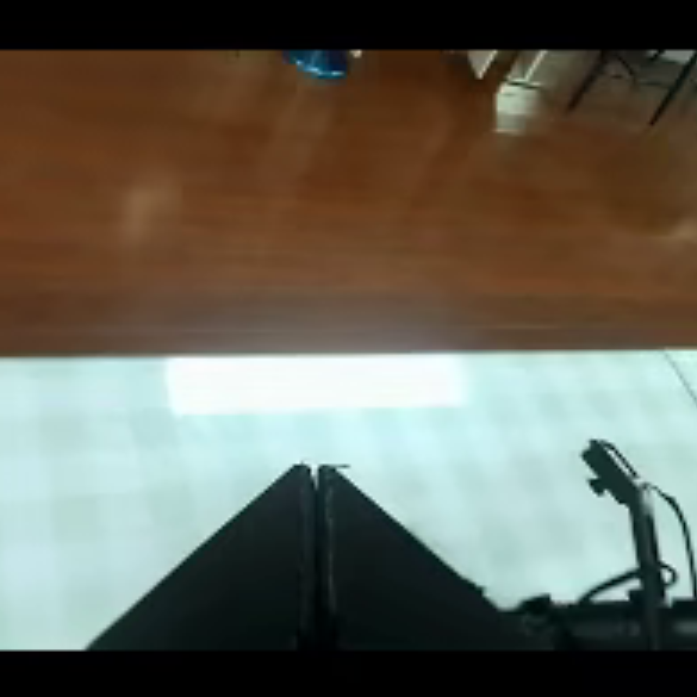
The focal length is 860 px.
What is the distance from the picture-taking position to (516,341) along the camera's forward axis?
99.9 centimetres

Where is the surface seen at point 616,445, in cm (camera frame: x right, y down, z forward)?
(29.9, 10.8, 96.4)

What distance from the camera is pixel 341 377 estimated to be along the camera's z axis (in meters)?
0.865

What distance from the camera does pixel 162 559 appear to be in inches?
26.23

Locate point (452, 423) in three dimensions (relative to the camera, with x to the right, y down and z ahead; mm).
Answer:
(106, 77, 885)

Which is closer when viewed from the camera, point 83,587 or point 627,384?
point 83,587

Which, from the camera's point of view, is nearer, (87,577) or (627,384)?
(87,577)

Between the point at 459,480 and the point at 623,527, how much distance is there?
19.0 cm

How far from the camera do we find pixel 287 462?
0.772 m

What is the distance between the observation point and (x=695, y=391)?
1090 mm

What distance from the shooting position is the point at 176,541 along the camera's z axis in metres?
0.681

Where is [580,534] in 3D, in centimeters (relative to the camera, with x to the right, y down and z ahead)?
(23.2, 18.6, 85.9)

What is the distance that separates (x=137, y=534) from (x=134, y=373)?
160 mm

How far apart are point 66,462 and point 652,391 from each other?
70.5 cm

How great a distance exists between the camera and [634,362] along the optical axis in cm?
107.7

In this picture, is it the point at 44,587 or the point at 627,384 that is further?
the point at 627,384

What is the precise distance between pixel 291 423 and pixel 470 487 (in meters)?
0.188

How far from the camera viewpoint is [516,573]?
0.797 m

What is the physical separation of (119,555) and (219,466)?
0.402 feet

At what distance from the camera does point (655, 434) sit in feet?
3.297

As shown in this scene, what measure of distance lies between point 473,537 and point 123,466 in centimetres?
32.8
